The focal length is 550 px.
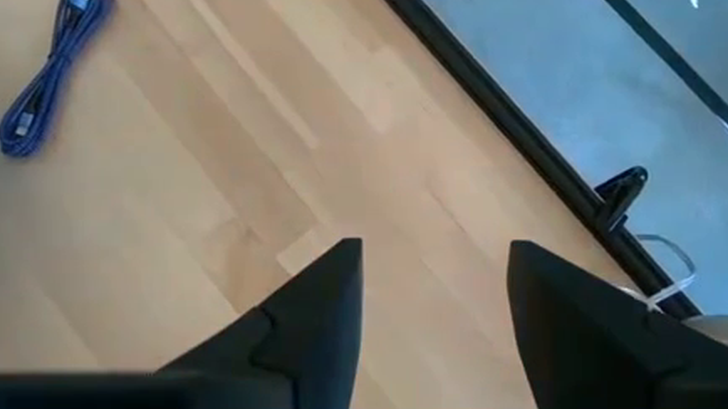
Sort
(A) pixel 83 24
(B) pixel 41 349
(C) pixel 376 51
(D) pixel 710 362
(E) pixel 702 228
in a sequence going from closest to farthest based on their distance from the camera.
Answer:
(D) pixel 710 362, (B) pixel 41 349, (A) pixel 83 24, (C) pixel 376 51, (E) pixel 702 228

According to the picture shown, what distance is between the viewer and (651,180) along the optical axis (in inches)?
60.29

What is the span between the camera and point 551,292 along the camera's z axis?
0.085m

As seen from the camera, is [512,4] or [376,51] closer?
[376,51]

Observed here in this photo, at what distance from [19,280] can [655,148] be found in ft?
5.309

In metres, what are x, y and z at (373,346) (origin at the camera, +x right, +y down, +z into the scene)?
(0.008, 0.112, 0.442)

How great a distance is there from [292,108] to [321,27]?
8.9 centimetres

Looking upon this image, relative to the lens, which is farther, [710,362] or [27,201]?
[27,201]

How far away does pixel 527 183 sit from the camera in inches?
20.08

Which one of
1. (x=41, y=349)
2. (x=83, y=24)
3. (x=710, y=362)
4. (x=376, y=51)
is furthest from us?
(x=376, y=51)

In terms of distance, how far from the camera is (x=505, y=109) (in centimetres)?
51.2

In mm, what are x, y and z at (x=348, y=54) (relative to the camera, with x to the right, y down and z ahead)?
(-15, -142, 508)

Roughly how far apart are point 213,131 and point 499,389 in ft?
1.048

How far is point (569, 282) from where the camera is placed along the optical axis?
0.278 ft

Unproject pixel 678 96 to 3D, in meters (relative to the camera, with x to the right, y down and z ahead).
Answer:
(0.986, -0.338, 1.637)

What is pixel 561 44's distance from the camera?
1.596m

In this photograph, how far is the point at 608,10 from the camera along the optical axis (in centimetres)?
167.2

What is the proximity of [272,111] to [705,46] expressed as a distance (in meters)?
1.794

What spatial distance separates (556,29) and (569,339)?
67.60 inches

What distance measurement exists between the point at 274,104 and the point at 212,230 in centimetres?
12.2

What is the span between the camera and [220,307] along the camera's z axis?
1.401 ft

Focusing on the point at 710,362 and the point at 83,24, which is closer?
the point at 710,362

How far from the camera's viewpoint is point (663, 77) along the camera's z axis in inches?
64.67
